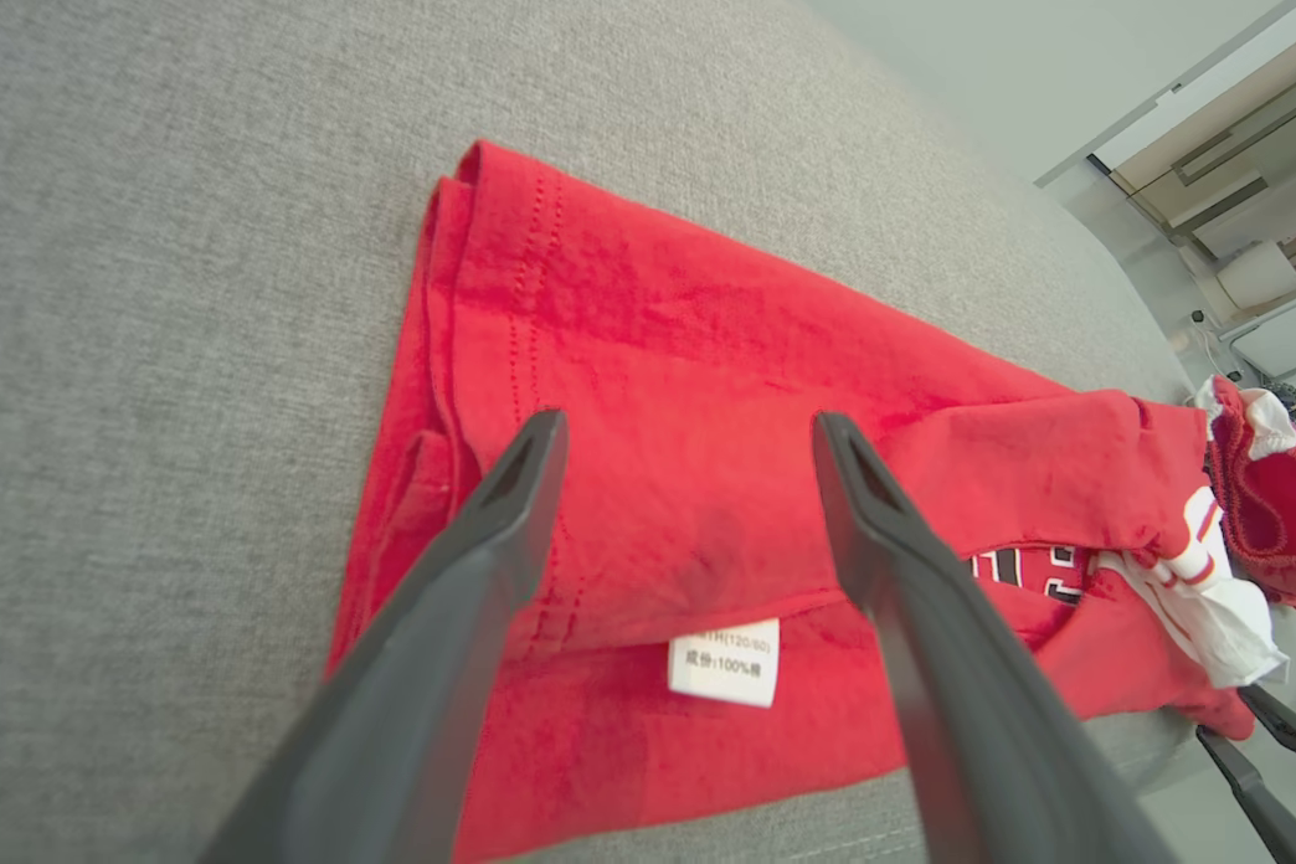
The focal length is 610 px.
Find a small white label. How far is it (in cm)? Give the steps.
Location: (724, 662)
Opposite edges: (722, 629), (722, 700)
Apparent span = 700 - 629 = 71 px
Actual span ≈ 1.4 cm
Depth = focal length · actual span / apparent span = 610 · 1.4 / 71 = 12.0 cm
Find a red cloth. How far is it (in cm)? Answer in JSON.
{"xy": [680, 467], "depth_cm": 13.1}
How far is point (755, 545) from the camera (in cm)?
12.9
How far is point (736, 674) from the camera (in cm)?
12.2
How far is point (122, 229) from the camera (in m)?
0.102
